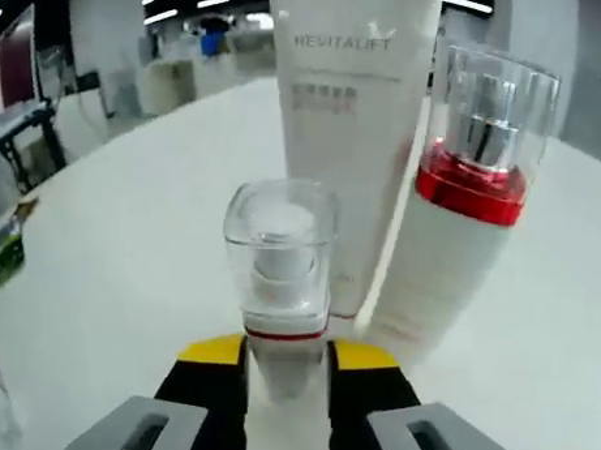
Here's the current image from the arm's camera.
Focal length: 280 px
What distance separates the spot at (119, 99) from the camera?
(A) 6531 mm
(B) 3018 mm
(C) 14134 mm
B
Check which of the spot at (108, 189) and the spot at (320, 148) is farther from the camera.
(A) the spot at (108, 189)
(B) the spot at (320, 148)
A
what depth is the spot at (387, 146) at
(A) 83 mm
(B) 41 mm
A
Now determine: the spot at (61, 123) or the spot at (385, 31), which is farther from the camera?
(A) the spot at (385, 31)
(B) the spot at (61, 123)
B
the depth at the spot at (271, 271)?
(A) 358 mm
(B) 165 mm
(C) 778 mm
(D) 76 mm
D
